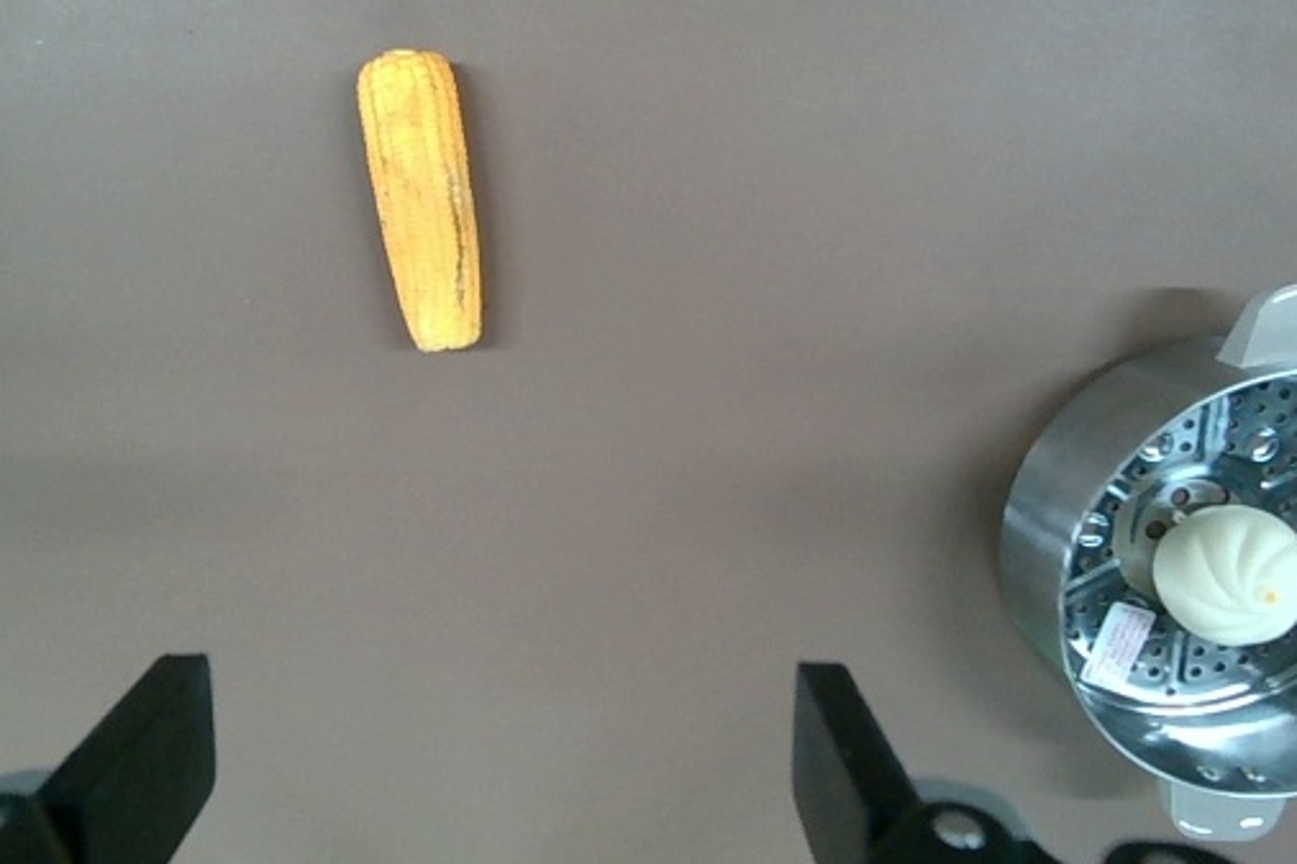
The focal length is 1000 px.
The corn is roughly 5 centimeters across.
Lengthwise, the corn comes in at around 15 centimeters.
